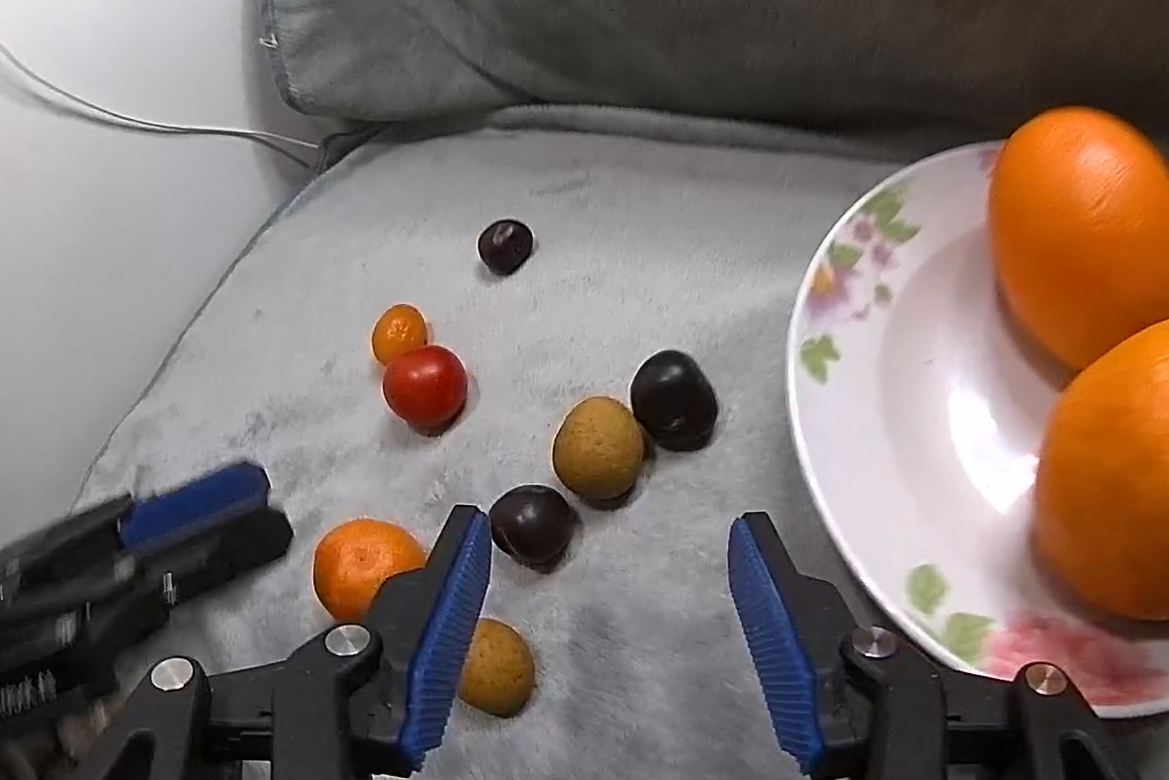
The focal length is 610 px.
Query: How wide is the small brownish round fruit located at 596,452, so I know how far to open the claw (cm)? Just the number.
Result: 2.6
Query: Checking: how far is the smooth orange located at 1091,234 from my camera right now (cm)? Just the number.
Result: 11.0
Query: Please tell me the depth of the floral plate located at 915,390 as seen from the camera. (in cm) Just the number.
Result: 15.6
